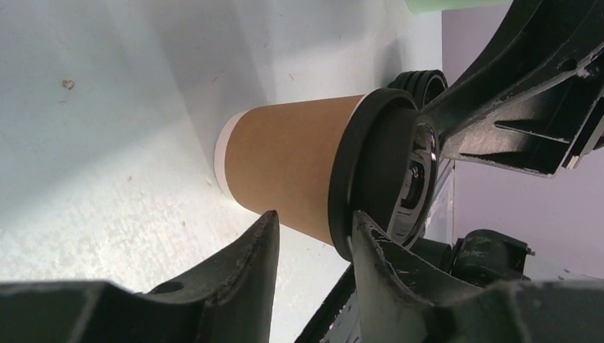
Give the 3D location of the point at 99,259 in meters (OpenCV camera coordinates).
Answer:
(-0.091, 0.040, 0.163)

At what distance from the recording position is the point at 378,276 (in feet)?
0.263

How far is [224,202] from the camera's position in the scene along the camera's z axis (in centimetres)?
22.0

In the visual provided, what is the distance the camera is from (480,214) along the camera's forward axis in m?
0.729

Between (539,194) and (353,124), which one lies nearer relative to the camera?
(353,124)

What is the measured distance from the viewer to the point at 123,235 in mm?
171

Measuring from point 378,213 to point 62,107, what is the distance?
0.132 metres

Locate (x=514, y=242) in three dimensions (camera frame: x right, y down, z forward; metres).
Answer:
(0.253, 0.085, 0.405)

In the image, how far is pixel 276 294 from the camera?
0.276 meters

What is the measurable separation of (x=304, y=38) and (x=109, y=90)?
0.490ft

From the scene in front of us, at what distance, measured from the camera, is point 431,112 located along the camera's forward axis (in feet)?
0.649

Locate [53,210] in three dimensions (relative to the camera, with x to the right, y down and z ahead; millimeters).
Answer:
(-100, 16, 146)

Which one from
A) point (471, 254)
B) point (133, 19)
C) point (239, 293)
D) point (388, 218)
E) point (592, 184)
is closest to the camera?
point (239, 293)

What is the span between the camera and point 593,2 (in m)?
0.187

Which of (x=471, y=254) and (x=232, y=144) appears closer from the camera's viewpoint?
(x=232, y=144)

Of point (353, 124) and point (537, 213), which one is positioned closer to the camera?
point (353, 124)

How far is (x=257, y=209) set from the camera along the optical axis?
0.195 metres

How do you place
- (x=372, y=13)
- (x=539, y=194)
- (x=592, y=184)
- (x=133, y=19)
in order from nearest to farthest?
(x=133, y=19), (x=372, y=13), (x=592, y=184), (x=539, y=194)

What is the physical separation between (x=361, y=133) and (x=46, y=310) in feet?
0.412

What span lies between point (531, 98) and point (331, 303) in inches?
10.32

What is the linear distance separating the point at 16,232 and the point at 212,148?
0.097m

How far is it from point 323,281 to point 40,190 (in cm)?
24.9

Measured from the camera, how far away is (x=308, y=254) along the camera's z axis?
12.09 inches
